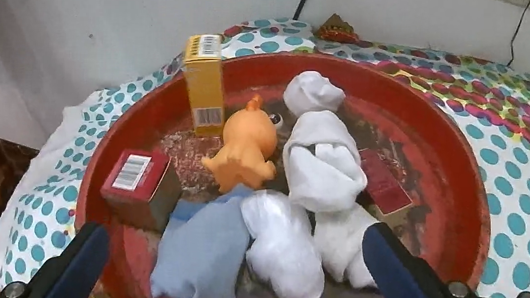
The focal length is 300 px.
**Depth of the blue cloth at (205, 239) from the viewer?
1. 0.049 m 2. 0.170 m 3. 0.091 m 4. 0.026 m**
2. 0.170 m

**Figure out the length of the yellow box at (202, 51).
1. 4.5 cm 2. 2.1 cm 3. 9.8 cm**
3. 9.8 cm

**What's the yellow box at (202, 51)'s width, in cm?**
3.0 cm

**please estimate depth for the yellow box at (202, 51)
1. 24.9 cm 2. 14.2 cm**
1. 24.9 cm

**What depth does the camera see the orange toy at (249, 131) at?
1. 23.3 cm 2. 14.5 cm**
1. 23.3 cm

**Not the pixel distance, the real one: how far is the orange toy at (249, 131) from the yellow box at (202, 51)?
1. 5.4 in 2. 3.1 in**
2. 3.1 in

